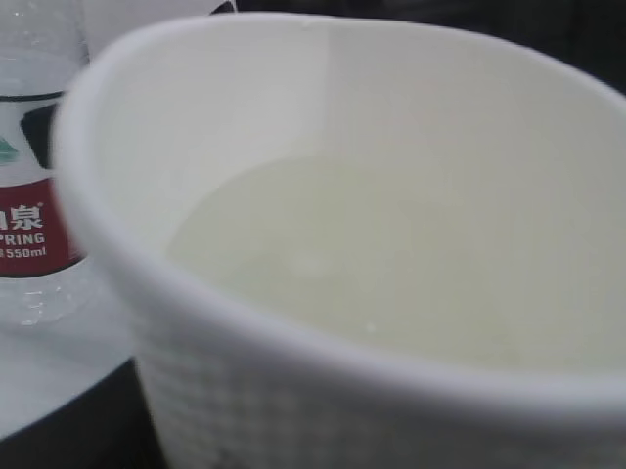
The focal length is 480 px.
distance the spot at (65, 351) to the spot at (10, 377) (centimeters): 2.6
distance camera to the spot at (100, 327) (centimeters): 26.0
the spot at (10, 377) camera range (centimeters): 22.3
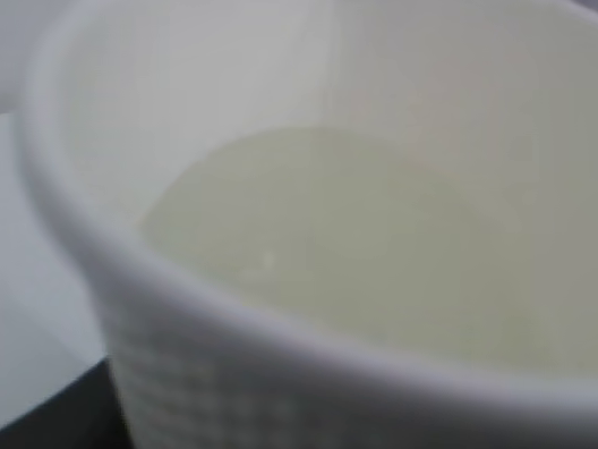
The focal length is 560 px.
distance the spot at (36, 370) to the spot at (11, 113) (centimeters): 19.8
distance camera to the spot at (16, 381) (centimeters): 20.4
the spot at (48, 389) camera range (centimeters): 20.4
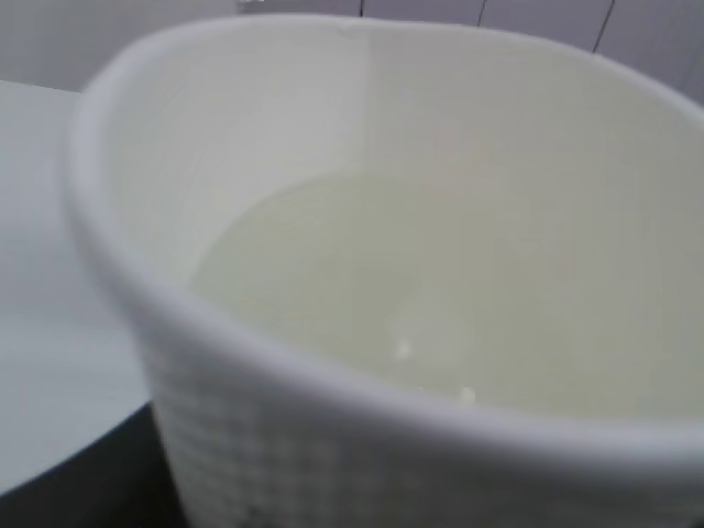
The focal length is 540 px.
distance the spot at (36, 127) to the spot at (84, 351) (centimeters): 26.7
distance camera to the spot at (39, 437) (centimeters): 22.6
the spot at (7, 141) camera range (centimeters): 42.1
